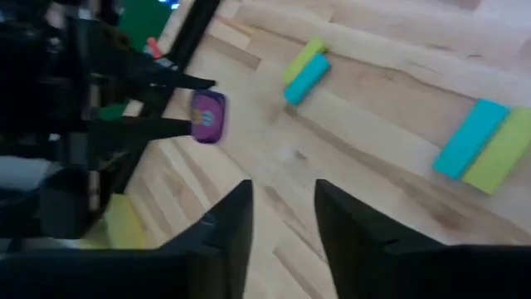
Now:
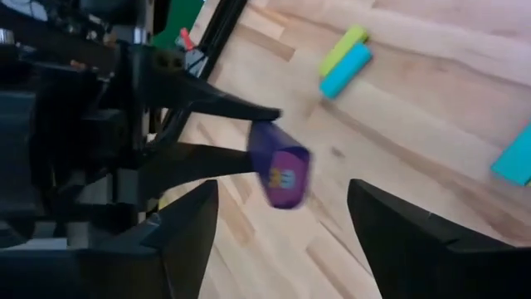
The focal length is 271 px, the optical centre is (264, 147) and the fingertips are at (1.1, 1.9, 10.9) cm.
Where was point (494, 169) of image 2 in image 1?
[435, 166]
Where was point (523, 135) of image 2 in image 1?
[456, 135]
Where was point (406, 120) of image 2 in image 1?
[362, 124]
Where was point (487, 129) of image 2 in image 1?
[428, 130]
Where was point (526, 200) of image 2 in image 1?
[462, 193]
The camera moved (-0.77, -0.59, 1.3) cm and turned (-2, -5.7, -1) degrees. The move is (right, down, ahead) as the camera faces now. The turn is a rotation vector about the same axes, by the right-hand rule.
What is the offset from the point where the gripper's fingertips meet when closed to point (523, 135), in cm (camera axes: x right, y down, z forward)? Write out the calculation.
Same point in image 1: (456, 135)
Lens distortion: small
Without the rotation = (456, 135) rotated by (2, 5.7, 1) degrees = (500, 128)
Parallax in x = 500 - 523 = -23 px
Pixels from centre = 500 - 264 = 236 px
Depth = (focal length × move right - pixels from centre × move ahead) / parallax = (271 × (-0.77) - 236 × 1.3) / (-23) = (-208.67 - 306.8) / (-23) = -515.47 / (-23) = 22.4 cm
Right of the camera ≈ 21.7 cm
Down from the camera ≈ -1.0 cm
Offset = (right, down, depth) - fingertips = (21.7, -1.0, 22.4) - (1.1, 1.9, 10.9) = (20.6, -2.9, 11.5) cm
Between the fingers? no
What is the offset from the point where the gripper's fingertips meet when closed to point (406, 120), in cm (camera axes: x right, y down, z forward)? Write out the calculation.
Same point in image 1: (362, 124)
Lens distortion: small, but the parallax is too slight for a reliable depth
Estimated depth ≈ 29.6 cm
Right of the camera ≈ 15.8 cm
Down from the camera ≈ -3.0 cm
Offset = (right, down, depth) - fingertips = (15.8, -3.0, 29.6) - (1.1, 1.9, 10.9) = (14.7, -4.9, 18.7) cm
Between the fingers? no
